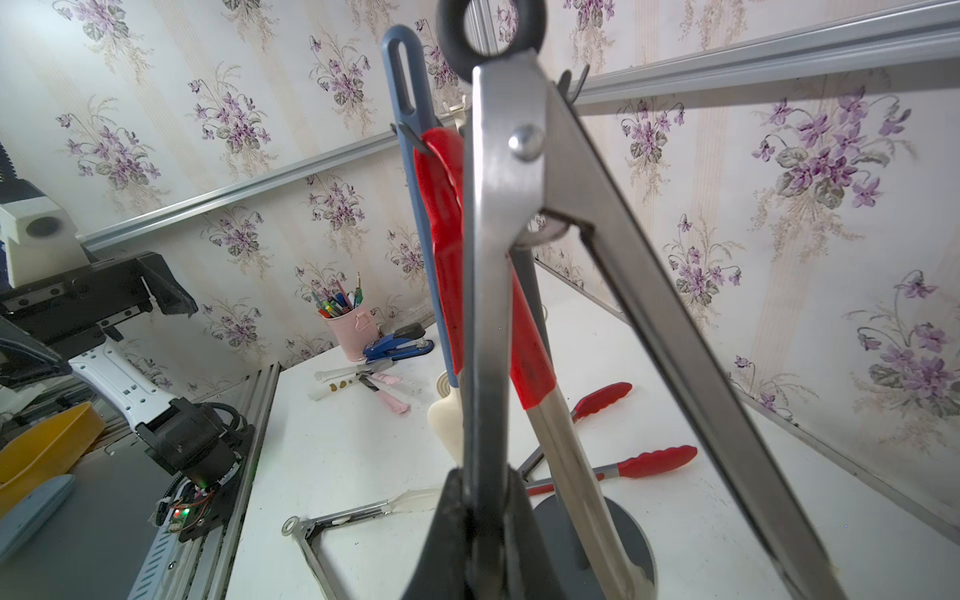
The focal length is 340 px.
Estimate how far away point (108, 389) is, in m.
0.492
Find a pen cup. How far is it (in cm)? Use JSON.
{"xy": [355, 328], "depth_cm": 73.7}
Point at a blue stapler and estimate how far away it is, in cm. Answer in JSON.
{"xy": [395, 346], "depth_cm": 73.2}
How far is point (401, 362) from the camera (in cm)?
72.7
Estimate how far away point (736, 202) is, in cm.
43.6
